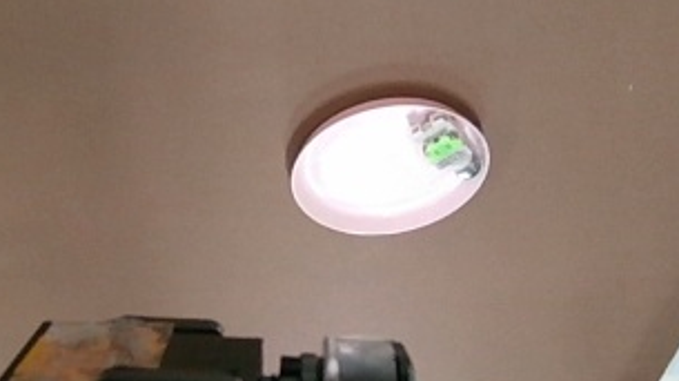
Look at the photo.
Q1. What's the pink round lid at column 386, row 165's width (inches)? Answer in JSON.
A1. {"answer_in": 7.1}

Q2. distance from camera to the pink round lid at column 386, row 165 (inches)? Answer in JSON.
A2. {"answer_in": 31.8}

